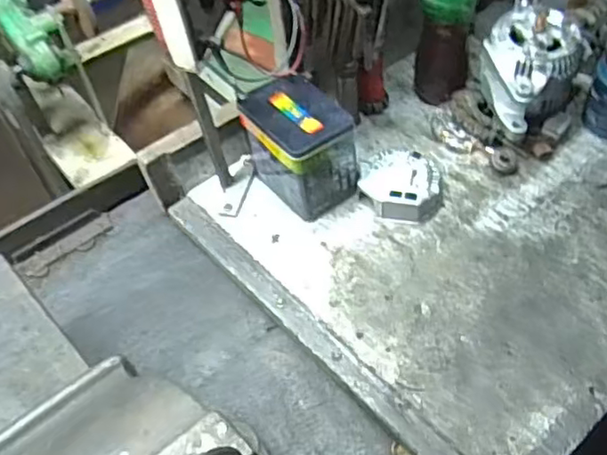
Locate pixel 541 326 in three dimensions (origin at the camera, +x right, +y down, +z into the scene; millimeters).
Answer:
(282, 116, 684)

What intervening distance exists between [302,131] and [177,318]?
278mm

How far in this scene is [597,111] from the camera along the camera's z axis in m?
0.833

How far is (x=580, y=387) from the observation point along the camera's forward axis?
63.4 centimetres

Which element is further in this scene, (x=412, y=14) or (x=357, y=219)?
(x=412, y=14)

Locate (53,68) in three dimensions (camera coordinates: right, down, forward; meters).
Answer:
(-0.337, -0.216, 0.963)

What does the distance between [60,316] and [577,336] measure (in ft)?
2.087

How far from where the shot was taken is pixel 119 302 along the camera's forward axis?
82.8 cm

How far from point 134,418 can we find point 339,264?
0.382 metres

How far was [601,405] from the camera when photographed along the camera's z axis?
2.030 ft

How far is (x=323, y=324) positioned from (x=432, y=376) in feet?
0.473

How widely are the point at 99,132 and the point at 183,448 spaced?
81.3 centimetres

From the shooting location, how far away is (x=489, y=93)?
859 mm

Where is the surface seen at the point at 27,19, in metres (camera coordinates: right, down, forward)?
(-0.370, -0.282, 0.968)

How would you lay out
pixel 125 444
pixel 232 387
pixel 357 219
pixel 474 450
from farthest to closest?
pixel 357 219 → pixel 232 387 → pixel 474 450 → pixel 125 444

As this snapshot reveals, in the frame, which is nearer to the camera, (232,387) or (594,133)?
(232,387)

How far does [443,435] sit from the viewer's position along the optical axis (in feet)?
2.045

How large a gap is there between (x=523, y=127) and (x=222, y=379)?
1.663 ft

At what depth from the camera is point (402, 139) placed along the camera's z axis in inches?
35.43

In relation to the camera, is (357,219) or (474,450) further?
(357,219)

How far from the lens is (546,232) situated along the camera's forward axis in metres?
0.768

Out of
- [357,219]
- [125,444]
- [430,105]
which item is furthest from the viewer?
[430,105]

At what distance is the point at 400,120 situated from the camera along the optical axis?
3.033 feet
